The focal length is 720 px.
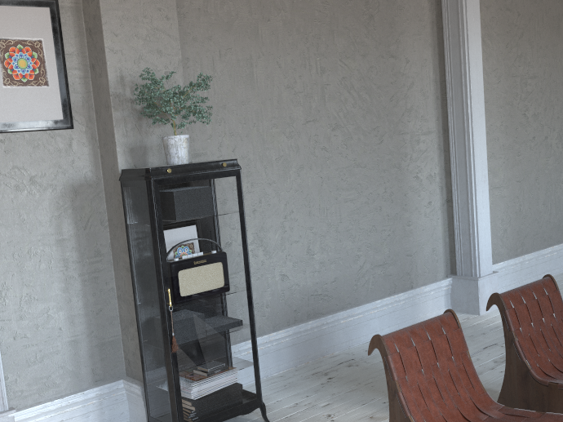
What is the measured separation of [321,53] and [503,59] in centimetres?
221

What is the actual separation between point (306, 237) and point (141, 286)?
1.58 metres

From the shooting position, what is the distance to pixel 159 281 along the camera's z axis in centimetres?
353

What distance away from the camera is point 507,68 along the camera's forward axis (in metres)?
6.48

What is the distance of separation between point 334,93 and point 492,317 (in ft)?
7.20

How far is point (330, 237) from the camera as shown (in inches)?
202

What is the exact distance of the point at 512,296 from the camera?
3.56 metres

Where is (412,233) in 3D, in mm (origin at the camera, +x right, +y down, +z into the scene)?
(1032, 181, 5697)

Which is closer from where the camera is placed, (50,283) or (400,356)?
(400,356)

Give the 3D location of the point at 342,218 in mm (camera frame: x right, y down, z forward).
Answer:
(436, 54, 5188)

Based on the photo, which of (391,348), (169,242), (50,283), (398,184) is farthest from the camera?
(398,184)

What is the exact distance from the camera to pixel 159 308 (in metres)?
3.56

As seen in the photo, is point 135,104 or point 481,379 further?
point 481,379

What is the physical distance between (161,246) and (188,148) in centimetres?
55

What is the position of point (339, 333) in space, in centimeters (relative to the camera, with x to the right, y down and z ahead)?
(41, 88, 517)

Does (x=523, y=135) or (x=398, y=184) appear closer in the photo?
(x=398, y=184)

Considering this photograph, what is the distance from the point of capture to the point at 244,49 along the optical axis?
15.1ft

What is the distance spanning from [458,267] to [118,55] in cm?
338

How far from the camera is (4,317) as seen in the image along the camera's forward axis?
3647 mm

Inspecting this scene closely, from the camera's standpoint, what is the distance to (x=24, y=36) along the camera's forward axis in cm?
369

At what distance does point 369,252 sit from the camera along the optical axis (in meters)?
5.38

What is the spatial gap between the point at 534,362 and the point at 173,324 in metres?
1.77

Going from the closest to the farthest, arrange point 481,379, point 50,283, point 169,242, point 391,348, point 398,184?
point 391,348 < point 169,242 < point 50,283 < point 481,379 < point 398,184
